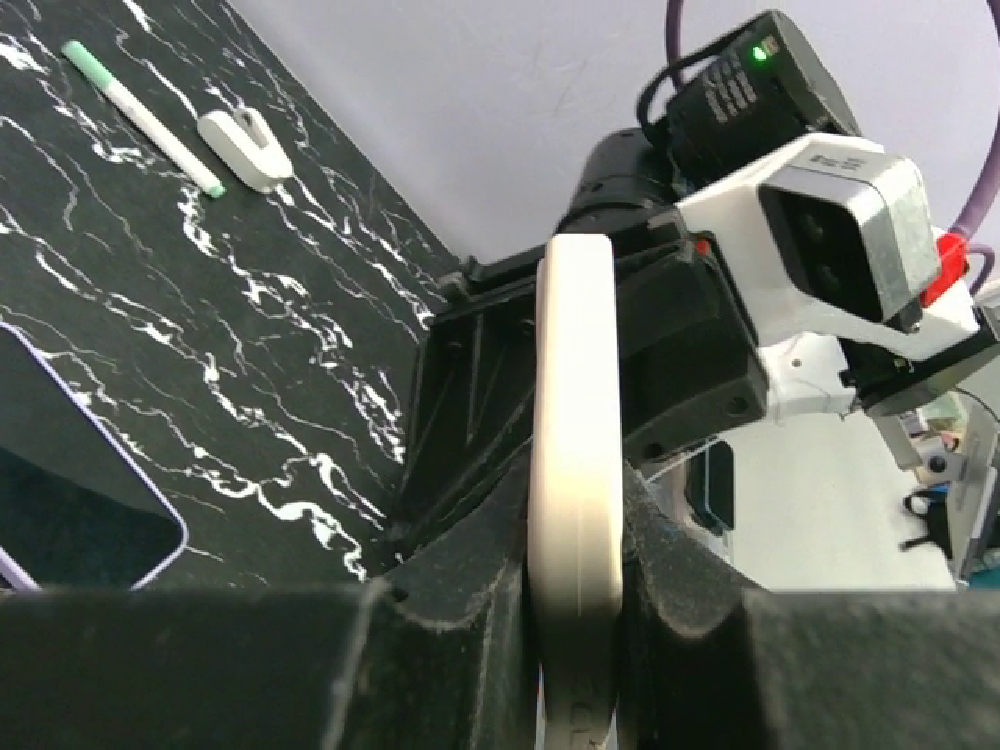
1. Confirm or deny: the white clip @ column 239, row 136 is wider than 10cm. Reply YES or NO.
NO
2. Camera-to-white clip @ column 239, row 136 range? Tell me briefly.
Roughly 51.3cm from the viewpoint.
